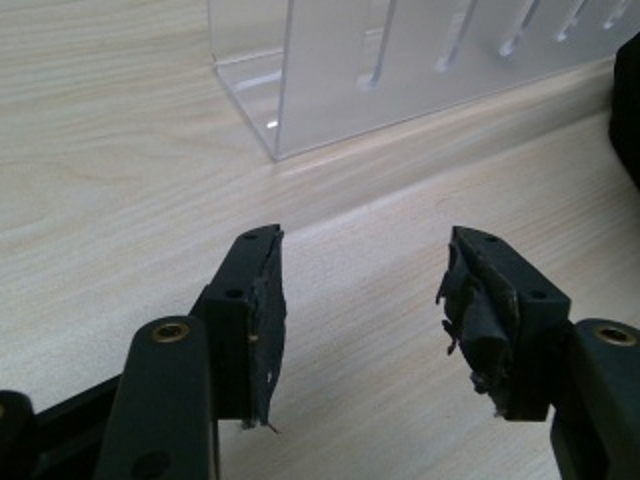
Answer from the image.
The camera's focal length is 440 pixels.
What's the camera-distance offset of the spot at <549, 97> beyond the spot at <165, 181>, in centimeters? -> 7.0 cm.
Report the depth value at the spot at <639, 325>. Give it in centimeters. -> 17.1 cm.
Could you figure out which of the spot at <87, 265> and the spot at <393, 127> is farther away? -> The spot at <393, 127>.
